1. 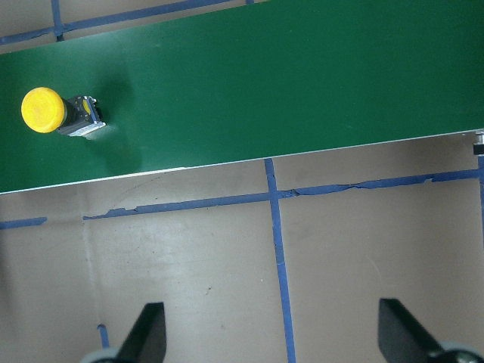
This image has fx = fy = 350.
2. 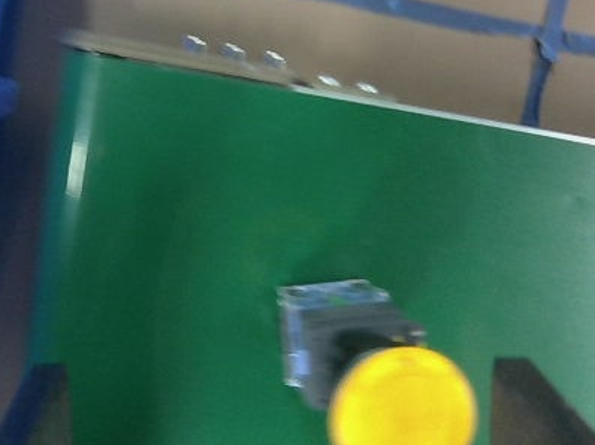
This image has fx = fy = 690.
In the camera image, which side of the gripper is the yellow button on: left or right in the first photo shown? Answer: left
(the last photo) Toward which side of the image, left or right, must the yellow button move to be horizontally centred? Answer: left
